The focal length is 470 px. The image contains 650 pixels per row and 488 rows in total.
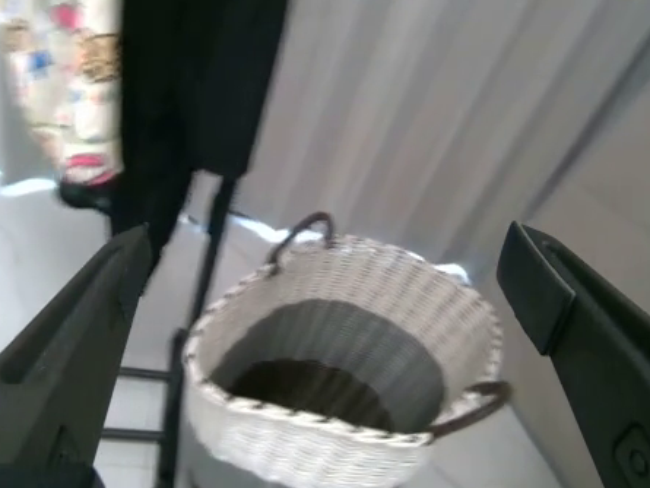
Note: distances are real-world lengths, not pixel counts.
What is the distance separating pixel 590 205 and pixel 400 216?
51.3 cm

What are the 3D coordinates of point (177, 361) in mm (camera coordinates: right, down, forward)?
(-321, 256, 992)

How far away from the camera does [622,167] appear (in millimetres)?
1231

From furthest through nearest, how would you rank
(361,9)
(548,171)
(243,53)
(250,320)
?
(548,171) → (361,9) → (250,320) → (243,53)

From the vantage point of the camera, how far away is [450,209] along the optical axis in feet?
4.96

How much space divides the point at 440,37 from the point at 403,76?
0.411 feet

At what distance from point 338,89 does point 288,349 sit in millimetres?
710

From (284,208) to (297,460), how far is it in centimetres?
98.7

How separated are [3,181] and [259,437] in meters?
1.11

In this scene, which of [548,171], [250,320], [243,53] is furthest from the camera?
[548,171]

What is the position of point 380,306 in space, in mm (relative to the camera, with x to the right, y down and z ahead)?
(100, 115, 869)

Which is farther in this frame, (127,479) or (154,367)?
(154,367)

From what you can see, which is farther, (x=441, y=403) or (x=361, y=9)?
(x=361, y=9)

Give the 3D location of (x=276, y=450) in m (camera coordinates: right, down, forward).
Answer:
(-0.054, 0.231, 0.515)

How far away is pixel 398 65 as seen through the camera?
1223 millimetres

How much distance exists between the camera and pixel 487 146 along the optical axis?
1.39 metres

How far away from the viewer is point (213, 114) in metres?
0.48

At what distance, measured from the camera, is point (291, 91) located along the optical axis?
123.1 cm

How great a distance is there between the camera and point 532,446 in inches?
47.00

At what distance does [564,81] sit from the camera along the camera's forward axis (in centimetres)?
131.6

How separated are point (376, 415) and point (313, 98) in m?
0.80

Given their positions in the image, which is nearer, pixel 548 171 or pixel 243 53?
pixel 243 53

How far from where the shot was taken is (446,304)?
2.757 ft
